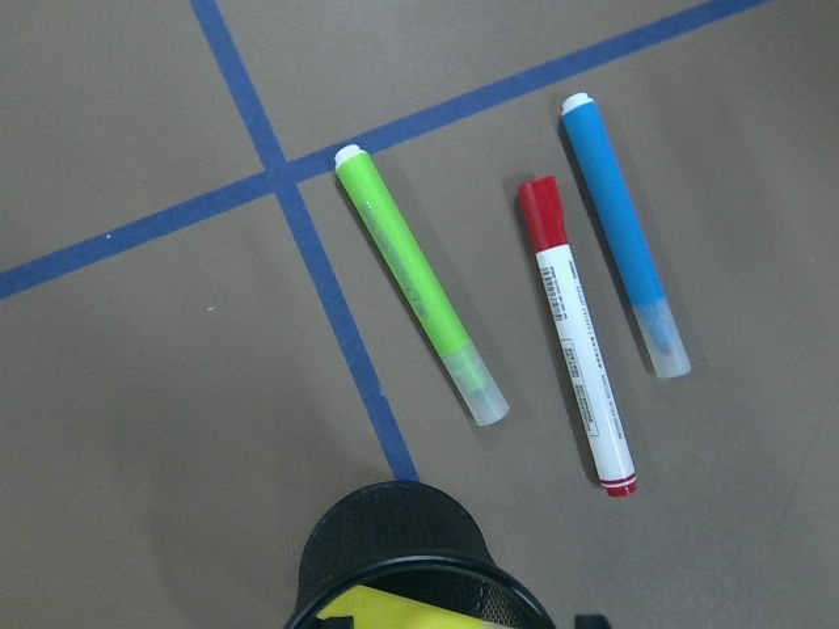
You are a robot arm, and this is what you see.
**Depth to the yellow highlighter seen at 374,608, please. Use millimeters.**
approx. 210 mm

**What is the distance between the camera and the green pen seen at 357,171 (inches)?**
approx. 10.0 in

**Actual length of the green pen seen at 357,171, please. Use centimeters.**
approx. 13.2 cm

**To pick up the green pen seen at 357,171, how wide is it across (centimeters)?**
approx. 1.5 cm

